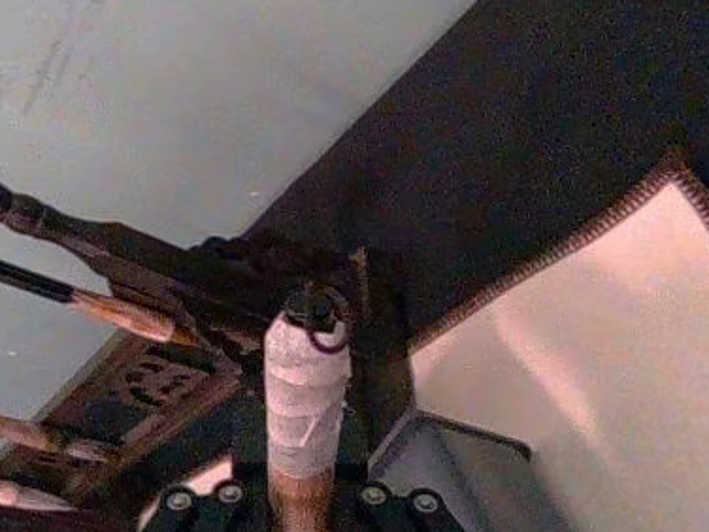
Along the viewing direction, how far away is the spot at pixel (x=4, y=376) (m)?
0.646 m
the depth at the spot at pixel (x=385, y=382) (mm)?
296 mm
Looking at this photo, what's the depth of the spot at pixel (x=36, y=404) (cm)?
69.1 cm
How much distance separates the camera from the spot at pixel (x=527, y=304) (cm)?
26.8 cm
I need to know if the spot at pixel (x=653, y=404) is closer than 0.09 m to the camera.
No
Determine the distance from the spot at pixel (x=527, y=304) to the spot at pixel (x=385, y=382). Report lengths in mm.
63 mm
